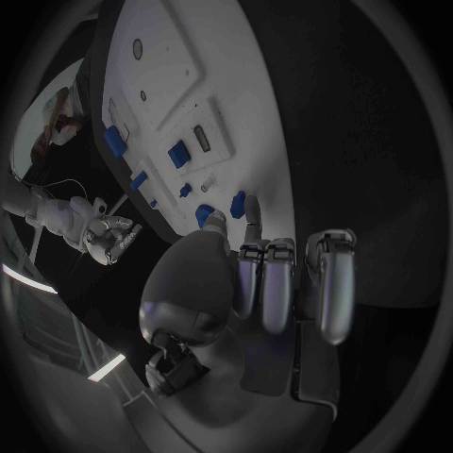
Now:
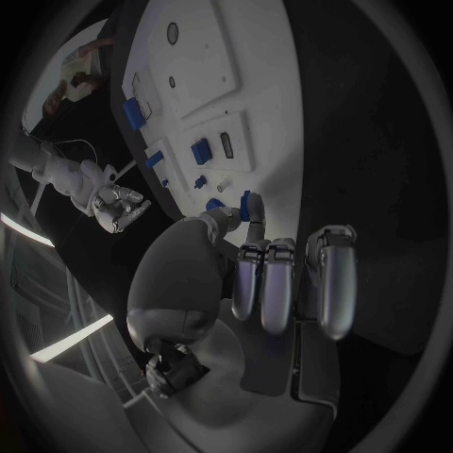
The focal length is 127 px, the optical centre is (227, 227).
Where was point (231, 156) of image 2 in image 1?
[208, 148]
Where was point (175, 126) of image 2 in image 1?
[153, 141]
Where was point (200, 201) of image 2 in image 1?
[190, 212]
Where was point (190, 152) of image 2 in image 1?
[168, 159]
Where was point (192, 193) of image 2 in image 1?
[180, 207]
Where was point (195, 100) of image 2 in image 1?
[166, 104]
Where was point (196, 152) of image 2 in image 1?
[174, 156]
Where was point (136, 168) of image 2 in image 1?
[128, 201]
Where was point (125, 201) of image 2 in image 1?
[115, 230]
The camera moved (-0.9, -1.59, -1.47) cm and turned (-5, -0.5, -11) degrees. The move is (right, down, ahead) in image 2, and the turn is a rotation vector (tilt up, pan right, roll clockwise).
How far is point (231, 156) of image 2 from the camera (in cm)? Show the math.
In image 1: (208, 148)
Lens distortion: too large to triangulate
Depth ≈ 12.7 cm
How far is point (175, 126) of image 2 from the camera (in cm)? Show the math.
In image 1: (153, 141)
Lens distortion: too large to triangulate
Depth ≈ 17.0 cm
